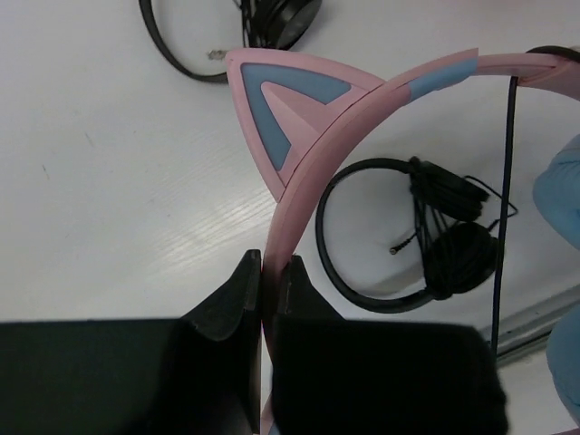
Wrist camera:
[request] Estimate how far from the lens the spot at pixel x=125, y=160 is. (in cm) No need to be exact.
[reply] It's roughly 39 centimetres from the lens.
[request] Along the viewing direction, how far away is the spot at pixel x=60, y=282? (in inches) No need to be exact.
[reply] It's 16 inches away.
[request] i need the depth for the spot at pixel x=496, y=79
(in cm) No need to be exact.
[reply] I'd estimate 35 centimetres.
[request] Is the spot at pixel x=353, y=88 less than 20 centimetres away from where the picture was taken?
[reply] yes
